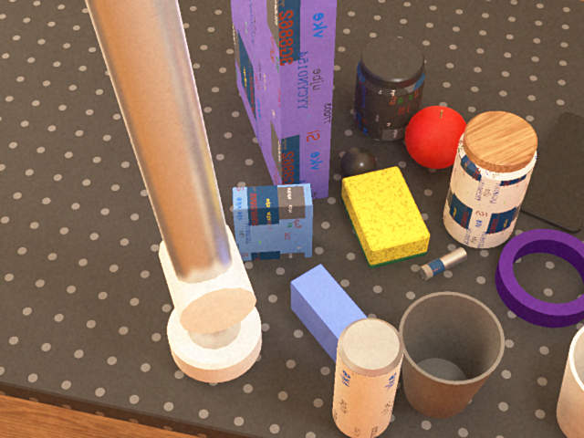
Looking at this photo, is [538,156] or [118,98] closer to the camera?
[118,98]

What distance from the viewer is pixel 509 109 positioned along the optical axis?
1.05 m

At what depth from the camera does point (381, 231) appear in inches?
35.71

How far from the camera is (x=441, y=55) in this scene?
43.62 inches

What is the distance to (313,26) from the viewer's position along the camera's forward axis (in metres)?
0.78

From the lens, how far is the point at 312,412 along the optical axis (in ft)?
2.72

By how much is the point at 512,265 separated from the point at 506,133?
0.14m

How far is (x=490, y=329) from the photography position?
0.78 m

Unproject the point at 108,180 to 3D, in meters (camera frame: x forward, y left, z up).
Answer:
(0.993, 0.203, 0.043)

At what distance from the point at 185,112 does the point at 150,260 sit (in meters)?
0.38

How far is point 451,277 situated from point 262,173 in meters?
0.24

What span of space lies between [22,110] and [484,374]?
624mm

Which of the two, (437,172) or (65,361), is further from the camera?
(437,172)

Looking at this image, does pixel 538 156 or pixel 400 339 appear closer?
pixel 400 339

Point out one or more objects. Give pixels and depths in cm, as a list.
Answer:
- ball [358, 161]: 95.8 cm
- box [273, 221]: 87.6 cm

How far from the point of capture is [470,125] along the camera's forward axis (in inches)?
33.60

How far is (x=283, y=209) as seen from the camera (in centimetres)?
86.1

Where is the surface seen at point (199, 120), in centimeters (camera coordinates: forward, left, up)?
(60.3, 6.2, 6.6)
